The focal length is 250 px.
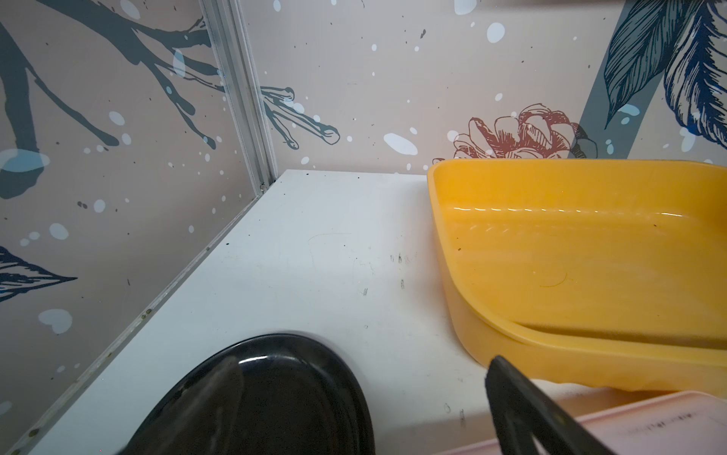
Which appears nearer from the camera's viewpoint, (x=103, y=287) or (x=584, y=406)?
(x=584, y=406)

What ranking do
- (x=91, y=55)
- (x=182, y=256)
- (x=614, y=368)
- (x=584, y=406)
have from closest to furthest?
(x=614, y=368) < (x=584, y=406) < (x=91, y=55) < (x=182, y=256)

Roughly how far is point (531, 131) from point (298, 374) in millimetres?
467

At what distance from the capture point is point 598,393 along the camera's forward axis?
176mm

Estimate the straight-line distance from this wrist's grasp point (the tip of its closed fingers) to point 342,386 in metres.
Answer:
0.11

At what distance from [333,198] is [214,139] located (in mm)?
208

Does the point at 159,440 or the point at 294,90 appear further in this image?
the point at 294,90

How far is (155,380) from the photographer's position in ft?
0.66

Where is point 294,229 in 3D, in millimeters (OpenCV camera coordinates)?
(-92, 10, 350)

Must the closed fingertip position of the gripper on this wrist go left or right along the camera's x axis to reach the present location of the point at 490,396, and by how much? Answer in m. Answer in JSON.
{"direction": "right", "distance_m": 0.047}

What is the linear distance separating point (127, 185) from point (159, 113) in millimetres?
93

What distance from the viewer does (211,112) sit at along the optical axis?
1.306 feet

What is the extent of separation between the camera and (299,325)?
23.5 cm

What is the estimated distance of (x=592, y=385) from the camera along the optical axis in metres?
0.17

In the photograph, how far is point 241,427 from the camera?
16.5 cm

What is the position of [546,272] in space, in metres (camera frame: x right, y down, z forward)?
(0.191, 0.049, 0.265)

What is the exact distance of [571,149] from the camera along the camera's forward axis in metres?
0.42

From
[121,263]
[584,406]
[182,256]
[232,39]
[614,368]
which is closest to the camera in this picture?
[614,368]

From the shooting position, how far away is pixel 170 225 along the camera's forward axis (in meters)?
0.34

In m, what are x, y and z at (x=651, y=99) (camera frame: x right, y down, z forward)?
(0.424, -0.167, 0.374)

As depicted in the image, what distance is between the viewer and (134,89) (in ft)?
0.94

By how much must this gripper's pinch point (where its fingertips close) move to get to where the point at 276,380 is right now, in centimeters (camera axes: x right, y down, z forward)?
(-6.1, 5.6, 9.1)

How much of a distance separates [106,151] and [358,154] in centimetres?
34.4

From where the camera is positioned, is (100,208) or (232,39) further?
(232,39)

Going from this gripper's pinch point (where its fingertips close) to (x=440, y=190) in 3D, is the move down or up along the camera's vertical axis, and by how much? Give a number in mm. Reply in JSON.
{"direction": "up", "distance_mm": 91}

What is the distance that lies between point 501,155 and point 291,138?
1.261 feet

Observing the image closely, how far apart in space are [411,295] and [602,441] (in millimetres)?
148
